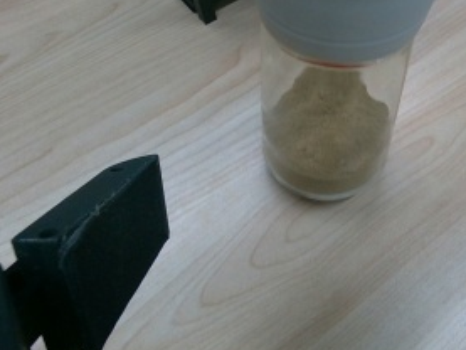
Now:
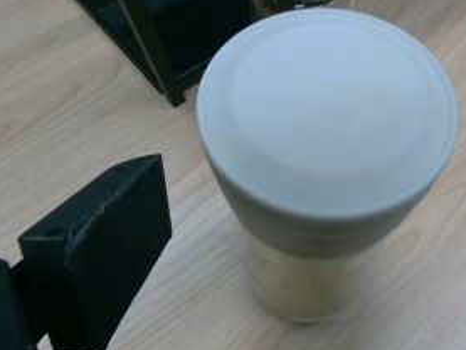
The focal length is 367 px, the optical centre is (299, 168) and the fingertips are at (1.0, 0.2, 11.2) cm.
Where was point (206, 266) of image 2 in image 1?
[229, 156]
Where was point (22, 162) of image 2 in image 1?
[65, 64]
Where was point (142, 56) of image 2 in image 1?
out of view
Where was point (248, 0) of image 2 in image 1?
out of view
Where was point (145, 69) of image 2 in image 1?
out of view
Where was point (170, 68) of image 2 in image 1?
out of view
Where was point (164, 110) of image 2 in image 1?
[195, 26]
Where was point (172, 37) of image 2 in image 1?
out of view
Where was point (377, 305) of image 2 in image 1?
[389, 197]
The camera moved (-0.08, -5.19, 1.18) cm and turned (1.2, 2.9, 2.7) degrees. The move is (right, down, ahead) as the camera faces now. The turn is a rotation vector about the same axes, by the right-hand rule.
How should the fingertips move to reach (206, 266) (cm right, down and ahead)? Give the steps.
In image 1: (229, 156)
Lens distortion: small
Without the rotation = (229, 156) rotated by (-1.2, -2.9, -2.7) degrees = (209, 167)
Parallax in y = 167 - 266 = -99 px
Pixels from centre = 167 - 168 = -1 px
Depth = (focal length · move down - pixels from centre · move ahead) / parallax = (367 · (-5.19) - (-1) · 1.18) / (-99) = (-1904.73 - (-1.18)) / (-99) = -1903.55 / (-99) = 19.2 cm
Right of the camera = (x - centre x) · depth / focal length = (206 - 299) · 19.2 / 367 = -4.9 cm
Down from the camera = (y - centre y) · depth / focal length = (266 - 168) · 19.2 / 367 = 5.1 cm
Offset = (right, down, depth) - fingertips = (-4.9, 5.1, 19.2) - (1.0, 0.2, 11.2) = (-5.9, 4.9, 8.0) cm
Between the fingers? no
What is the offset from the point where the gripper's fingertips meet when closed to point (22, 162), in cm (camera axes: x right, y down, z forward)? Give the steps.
In image 1: (65, 64)
Lens distortion: small
Without the rotation = (65, 64) rotated by (-1.2, -2.9, -2.7) degrees = (35, 81)
Parallax in y = 81 - 162 = -81 px
Pixels from centre = 81 - 168 = -87 px
Depth = (focal length · move down - pixels from centre · move ahead) / parallax = (367 · (-5.19) - (-87) · 1.18) / (-81) = (-1904.73 - (-102.66)) / (-81) = -1802.07 / (-81) = 22.2 cm
Right of the camera ≈ -17.0 cm
Down from the camera ≈ -0.4 cm
Offset = (right, down, depth) - fingertips = (-17.0, -0.4, 22.2) - (1.0, 0.2, 11.2) = (-18.0, -0.6, 11.0) cm
Between the fingers? no
